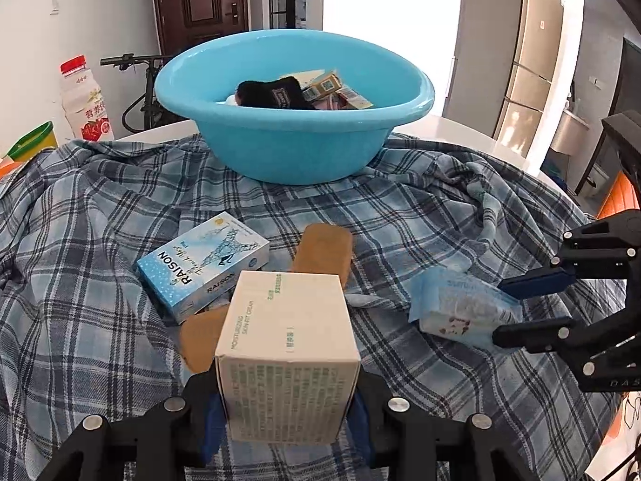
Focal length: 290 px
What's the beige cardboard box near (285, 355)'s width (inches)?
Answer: Best guess: 1.6 in.
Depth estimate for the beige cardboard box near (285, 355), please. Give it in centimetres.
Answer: It's roughly 7.8 cm from the lens.
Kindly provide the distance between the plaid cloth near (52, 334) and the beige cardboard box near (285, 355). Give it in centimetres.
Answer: Estimated: 17.8 cm.
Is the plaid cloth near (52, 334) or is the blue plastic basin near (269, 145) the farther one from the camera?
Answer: The blue plastic basin sits farther back.
